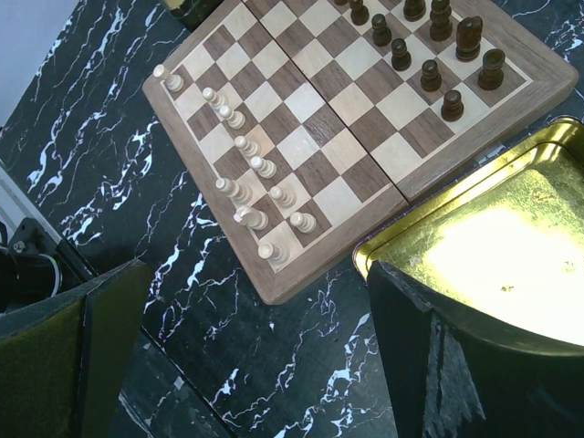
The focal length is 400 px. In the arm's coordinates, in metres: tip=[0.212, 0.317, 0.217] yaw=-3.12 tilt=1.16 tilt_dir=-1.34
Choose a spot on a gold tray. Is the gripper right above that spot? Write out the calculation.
Gold tray: at (532, 242)
Spot straight below the gripper: (368, 295)
Offset right in the image ≈ 0.121 m
Offset up in the image ≈ 0.033 m
Image right, in the arm's axes = (cos(yaw), sin(yaw)) = (cos(-3.12), sin(-3.12)) = (-1.000, -0.022)
Image up, in the arm's axes = (-sin(yaw), cos(yaw)) = (0.022, -1.000)
Move = offset right · image right + offset up · image up = 0.121 · (-1.000, -0.022) + 0.033 · (0.022, -1.000) = (-0.120, -0.036) m
Target = tip + move = (0.212, 0.317) + (-0.120, -0.036) = (0.092, 0.281) m
Distance to move = √((-0.120)² + (-0.036)²) = 0.125 m
Lined up (within 0.02 m)? 0.125 ≥ 0.02, so no
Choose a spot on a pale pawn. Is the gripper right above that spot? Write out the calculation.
Pale pawn: at (174, 82)
Spot straight below the gripper: (368, 295)
Offset right in the image ≈ -0.176 m
Offset up in the image ≈ 0.223 m
Image right, in the arm's axes = (cos(yaw), sin(yaw)) = (cos(-3.12), sin(-3.12)) = (-1.000, -0.022)
Image up, in the arm's axes = (-sin(yaw), cos(yaw)) = (0.022, -1.000)
Move = offset right · image right + offset up · image up = -0.176 · (-1.000, -0.022) + 0.223 · (0.022, -1.000) = (0.181, -0.219) m
Target = tip + move = (0.212, 0.317) + (0.181, -0.219) = (0.393, 0.098) m
Distance to move = √(0.181² + (-0.219)²) = 0.284 m
Lined up (within 0.02 m)? 0.284 ≥ 0.02, so no
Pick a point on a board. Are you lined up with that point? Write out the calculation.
Board: at (351, 132)
Spot straight below the gripper: (368, 295)
Offset right in the image ≈ 0.002 m
Offset up in the image ≈ 0.132 m
Image right, in the arm's axes = (cos(yaw), sin(yaw)) = (cos(-3.12), sin(-3.12)) = (-1.000, -0.022)
Image up, in the arm's axes = (-sin(yaw), cos(yaw)) = (0.022, -1.000)
Move = offset right · image right + offset up · image up = 0.002 · (-1.000, -0.022) + 0.132 · (0.022, -1.000) = (0.001, -0.132) m
Target = tip + move = (0.212, 0.317) + (0.001, -0.132) = (0.213, 0.185) m
Distance to move = √(0.001² + (-0.132)²) = 0.132 m
Lined up (within 0.02 m)? 0.132 ≥ 0.02, so no
